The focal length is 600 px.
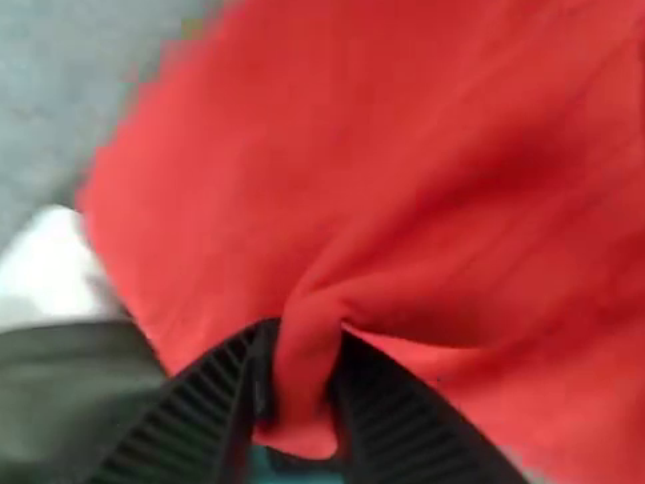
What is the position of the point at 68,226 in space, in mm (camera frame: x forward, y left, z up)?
(208, 87, 6)

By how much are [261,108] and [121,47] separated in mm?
65

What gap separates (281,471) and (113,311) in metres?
0.082

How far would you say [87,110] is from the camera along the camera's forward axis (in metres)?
0.225

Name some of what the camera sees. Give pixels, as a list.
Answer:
- red shirt [437, 151]

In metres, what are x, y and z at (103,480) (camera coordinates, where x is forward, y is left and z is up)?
(0.084, 0.030, -0.033)

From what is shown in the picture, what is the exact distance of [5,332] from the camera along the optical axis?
195 millimetres

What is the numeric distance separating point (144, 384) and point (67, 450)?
0.030 meters

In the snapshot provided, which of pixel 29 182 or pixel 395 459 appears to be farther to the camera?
pixel 29 182

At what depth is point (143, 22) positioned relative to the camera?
21.4 cm

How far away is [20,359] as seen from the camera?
0.628 ft

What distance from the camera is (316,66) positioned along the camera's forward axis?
0.189 m

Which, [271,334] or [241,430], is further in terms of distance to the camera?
[271,334]

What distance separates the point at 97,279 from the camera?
20.4cm

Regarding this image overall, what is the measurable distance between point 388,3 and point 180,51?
0.252 feet

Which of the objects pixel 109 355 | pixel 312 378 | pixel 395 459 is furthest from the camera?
pixel 109 355

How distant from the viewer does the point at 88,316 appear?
0.646 feet

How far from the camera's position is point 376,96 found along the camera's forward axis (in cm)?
18.7
